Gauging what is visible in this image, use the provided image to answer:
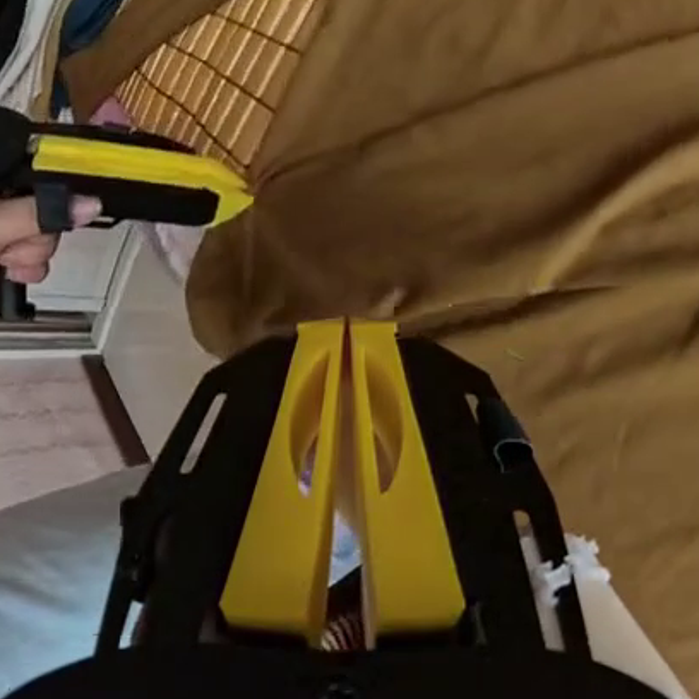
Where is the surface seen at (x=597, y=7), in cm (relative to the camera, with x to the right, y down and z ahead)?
(11.6, -15.7, 17.1)

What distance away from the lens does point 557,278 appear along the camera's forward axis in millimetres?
196

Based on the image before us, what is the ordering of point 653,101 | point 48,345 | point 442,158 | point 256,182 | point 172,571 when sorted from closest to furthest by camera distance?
1. point 172,571
2. point 653,101
3. point 442,158
4. point 256,182
5. point 48,345

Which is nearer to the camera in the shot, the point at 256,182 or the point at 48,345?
the point at 256,182

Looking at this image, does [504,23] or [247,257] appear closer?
[504,23]

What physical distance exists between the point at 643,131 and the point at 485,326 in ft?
0.370

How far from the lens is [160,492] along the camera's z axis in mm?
75

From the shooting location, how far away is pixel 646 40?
161 millimetres

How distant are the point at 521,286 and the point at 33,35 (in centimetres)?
58.7

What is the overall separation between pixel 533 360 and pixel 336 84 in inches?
7.62

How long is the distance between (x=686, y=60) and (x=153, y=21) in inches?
17.93

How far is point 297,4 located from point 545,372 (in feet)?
0.920

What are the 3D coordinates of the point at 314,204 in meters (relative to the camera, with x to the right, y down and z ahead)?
(-0.020, -0.083, 0.269)

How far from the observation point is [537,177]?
198 mm

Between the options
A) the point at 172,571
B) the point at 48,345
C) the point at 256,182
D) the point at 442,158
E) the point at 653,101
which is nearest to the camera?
the point at 172,571

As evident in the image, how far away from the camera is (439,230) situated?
227mm

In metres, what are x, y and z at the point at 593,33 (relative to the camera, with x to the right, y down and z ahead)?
(0.113, -0.143, 0.174)

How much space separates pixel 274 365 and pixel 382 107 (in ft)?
0.659

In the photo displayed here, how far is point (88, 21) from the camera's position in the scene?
0.441 metres

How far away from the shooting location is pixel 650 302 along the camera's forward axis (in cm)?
17.6

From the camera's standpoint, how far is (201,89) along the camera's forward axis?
335 millimetres

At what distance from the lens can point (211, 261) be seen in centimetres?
31.6
